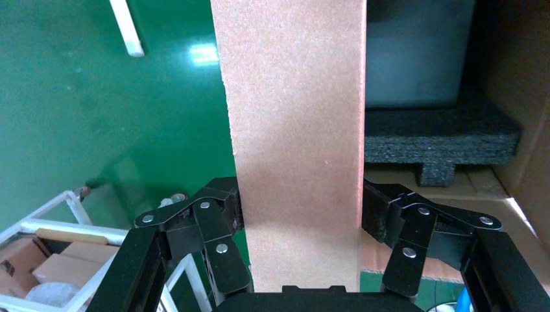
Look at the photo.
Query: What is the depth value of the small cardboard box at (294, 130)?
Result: around 12cm
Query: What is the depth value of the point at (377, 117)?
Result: around 42cm
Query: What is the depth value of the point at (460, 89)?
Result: around 46cm
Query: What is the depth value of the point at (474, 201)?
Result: around 36cm
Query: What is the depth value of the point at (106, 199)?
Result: around 157cm
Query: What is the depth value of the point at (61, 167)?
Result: around 150cm
